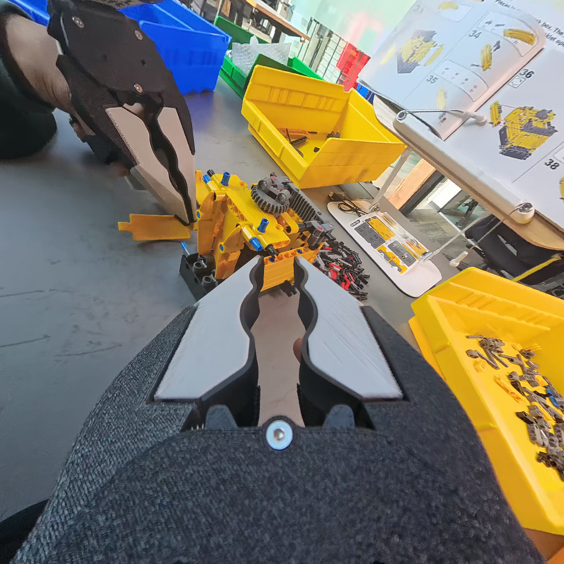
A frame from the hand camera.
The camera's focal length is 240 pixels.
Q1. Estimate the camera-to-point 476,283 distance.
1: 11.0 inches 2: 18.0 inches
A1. 1

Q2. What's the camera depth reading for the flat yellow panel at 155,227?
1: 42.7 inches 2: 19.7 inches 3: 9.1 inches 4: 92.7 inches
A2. 3

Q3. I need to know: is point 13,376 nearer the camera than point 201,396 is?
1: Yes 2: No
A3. 2

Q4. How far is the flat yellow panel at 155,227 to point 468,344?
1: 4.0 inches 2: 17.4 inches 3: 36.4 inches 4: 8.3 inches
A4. 2

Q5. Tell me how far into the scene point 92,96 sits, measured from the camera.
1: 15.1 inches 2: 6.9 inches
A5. 2

